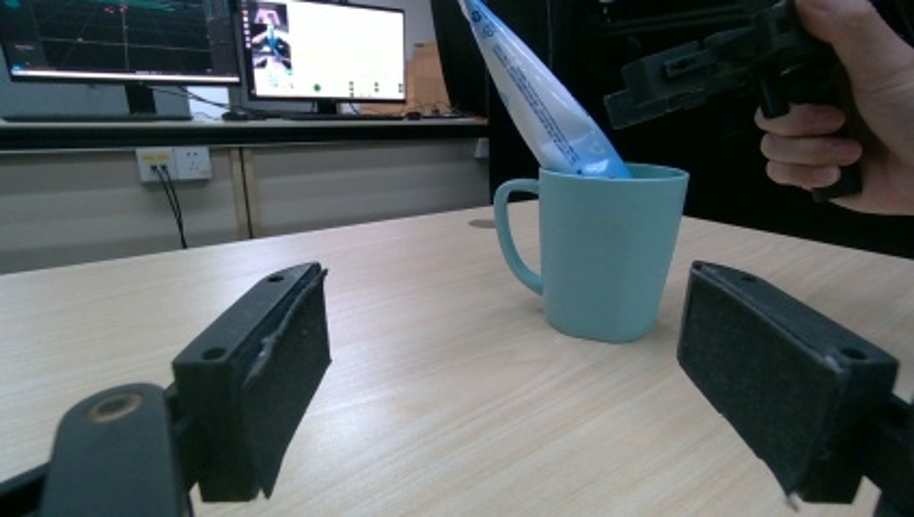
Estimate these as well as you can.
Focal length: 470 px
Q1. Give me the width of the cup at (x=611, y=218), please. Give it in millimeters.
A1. 106 mm

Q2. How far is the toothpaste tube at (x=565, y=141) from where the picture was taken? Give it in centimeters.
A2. 29.4 cm

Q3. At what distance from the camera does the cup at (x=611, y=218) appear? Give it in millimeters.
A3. 259 mm

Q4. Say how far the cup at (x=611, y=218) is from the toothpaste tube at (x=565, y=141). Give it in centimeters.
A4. 6.5 cm

